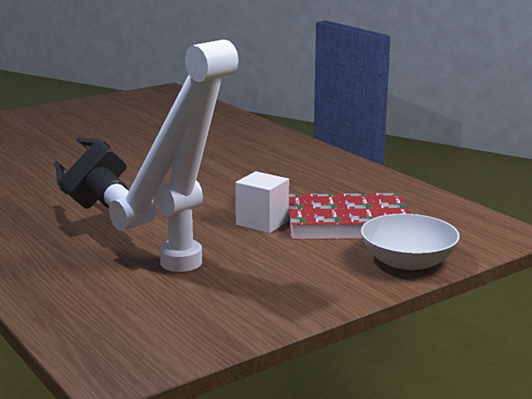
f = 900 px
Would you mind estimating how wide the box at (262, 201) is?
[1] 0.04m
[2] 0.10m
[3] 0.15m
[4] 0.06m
[2] 0.10m
